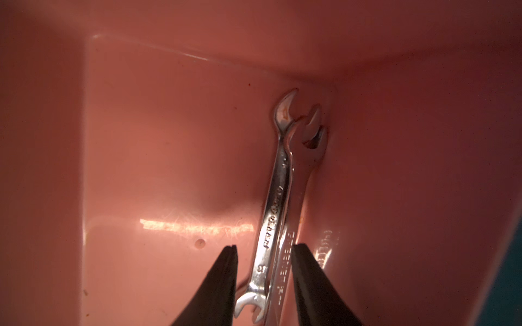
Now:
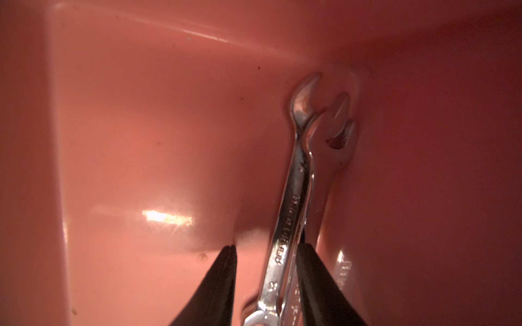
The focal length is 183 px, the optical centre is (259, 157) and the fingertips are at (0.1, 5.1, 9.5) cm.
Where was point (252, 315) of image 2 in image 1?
[243, 296]
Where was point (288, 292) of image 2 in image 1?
[274, 274]
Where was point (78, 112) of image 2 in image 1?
[103, 117]
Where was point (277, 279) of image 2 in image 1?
[265, 262]
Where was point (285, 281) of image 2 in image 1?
[272, 264]
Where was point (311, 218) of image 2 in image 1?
[293, 207]
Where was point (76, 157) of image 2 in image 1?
[99, 155]
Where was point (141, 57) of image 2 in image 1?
[156, 75]
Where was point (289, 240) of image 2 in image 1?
[275, 227]
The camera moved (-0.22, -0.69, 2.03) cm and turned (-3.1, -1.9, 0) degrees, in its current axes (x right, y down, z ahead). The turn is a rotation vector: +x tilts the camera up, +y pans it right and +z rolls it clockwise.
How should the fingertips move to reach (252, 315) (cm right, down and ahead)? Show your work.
Same point in image 1: (243, 296)
Lens distortion: small
With the camera's turn undone = (243, 296) rotated by (3.1, 1.9, 0) degrees = (250, 281)
Parallax in y = 281 − 315 = -34 px
Pixels from centre = 281 − 157 = 124 px
Depth = (focal length × move down − pixels from centre × move ahead) / parallax = (183 × (-0.69) − 124 × 2.03) / (-34) = (-126.27 − 251.72) / (-34) = -377.99 / (-34) = 11.1 cm
Right of the camera ≈ -0.4 cm
Down from the camera ≈ 8.9 cm
Offset = (right, down, depth) − fingertips = (-0.4, 8.9, 11.1) − (0.1, 5.1, 9.5) = (-0.5, 3.8, 1.6) cm
If I closed now, would that point be between the fingertips? no
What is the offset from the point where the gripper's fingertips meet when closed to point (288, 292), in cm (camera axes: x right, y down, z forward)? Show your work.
Same point in image 1: (274, 274)
Lens distortion: small
With the camera's turn undone = (274, 274) rotated by (3.1, 1.9, 0) degrees = (280, 261)
Parallax in y = 261 − 292 = -31 px
Pixels from centre = 261 − 157 = 104 px
Depth = (focal length × move down − pixels from centre × move ahead) / parallax = (183 × (-0.69) − 104 × 2.03) / (-31) = (-126.27 − 211.12) / (-31) = -337.39 / (-31) = 10.9 cm
Right of the camera ≈ 1.7 cm
Down from the camera ≈ 7.5 cm
Offset = (right, down, depth) − fingertips = (1.7, 7.5, 10.9) − (0.1, 5.1, 9.5) = (1.6, 2.4, 1.4) cm
If I closed now, would that point be between the fingertips? no
